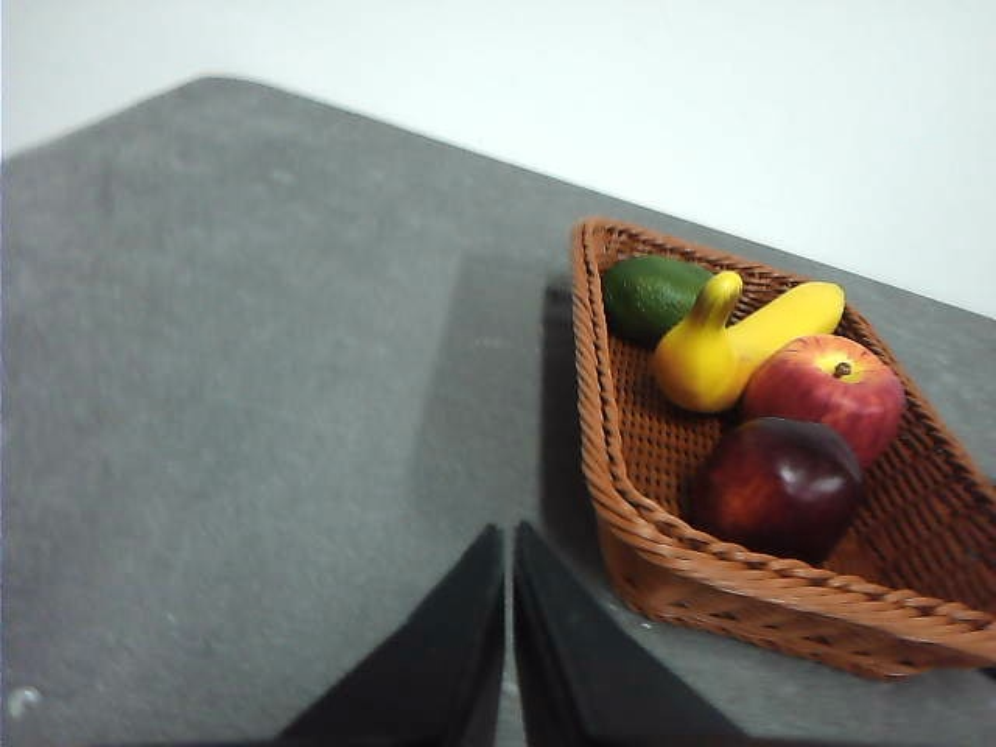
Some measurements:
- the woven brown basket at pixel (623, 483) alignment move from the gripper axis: Right by 3.7 cm, then down by 4.5 cm
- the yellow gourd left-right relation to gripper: Right
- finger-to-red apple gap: 25.0 cm
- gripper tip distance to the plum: 17.5 cm
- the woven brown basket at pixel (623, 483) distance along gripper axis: 10.2 cm
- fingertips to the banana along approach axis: 28.6 cm
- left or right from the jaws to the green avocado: Right
